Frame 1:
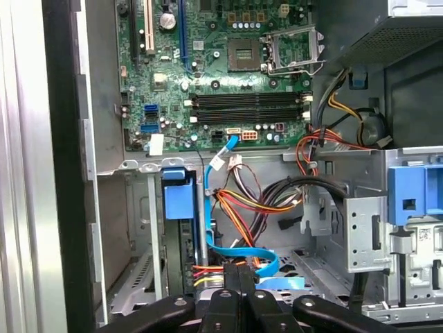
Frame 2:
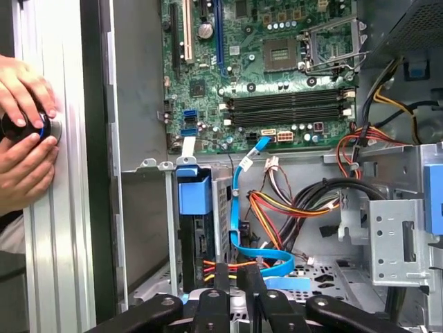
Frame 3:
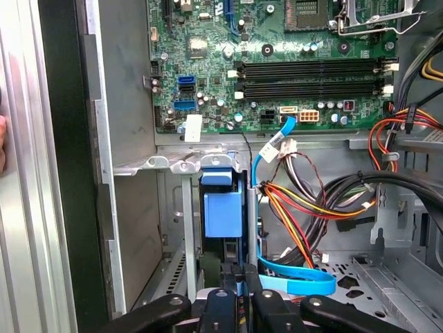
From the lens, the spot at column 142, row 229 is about 0.255 m away.
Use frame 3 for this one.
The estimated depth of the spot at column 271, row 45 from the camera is 0.272 m.
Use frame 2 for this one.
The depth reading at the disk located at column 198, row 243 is 0.229 m.
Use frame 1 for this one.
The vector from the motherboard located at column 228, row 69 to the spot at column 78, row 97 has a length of 0.205 m.
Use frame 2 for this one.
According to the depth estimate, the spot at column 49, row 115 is 0.424 m from the camera.
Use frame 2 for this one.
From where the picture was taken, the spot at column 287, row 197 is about 0.327 m away.
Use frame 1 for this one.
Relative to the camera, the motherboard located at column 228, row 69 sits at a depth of 0.348 m.
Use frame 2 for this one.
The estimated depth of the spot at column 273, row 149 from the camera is 0.355 m.
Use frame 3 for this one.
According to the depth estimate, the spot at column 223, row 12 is 0.271 m from the camera.
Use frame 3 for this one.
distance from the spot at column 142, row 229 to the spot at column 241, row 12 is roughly 0.232 m
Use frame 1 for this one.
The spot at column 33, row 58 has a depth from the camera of 0.353 m.
